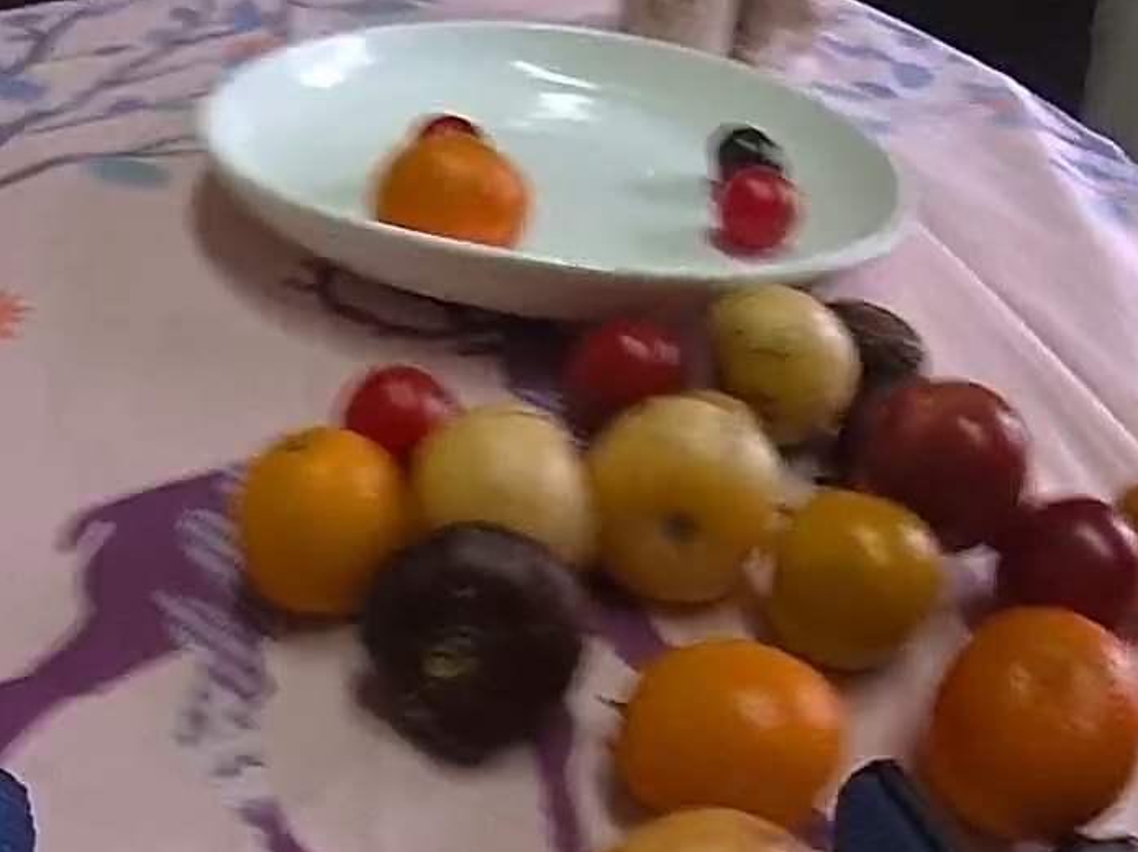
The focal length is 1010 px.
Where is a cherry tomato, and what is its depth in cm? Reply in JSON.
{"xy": [630, 361], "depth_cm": 24.5}
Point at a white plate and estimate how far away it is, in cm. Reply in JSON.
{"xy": [612, 125], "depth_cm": 41.8}
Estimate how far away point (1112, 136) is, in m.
1.375
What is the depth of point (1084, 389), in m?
0.287
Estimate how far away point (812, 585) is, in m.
0.190
